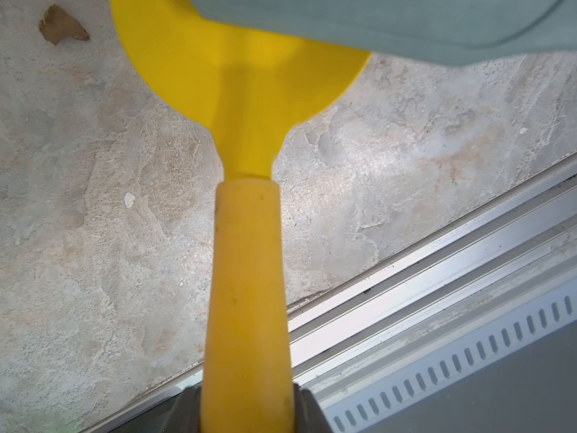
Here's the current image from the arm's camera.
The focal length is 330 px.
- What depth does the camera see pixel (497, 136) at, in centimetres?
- 24.3 cm
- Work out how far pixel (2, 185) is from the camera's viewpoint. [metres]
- 0.183 m
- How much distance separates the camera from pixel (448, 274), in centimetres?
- 27.0 cm
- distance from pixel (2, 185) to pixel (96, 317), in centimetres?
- 10.0 cm
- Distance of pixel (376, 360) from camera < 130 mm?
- No
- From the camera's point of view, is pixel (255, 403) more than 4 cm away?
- Yes
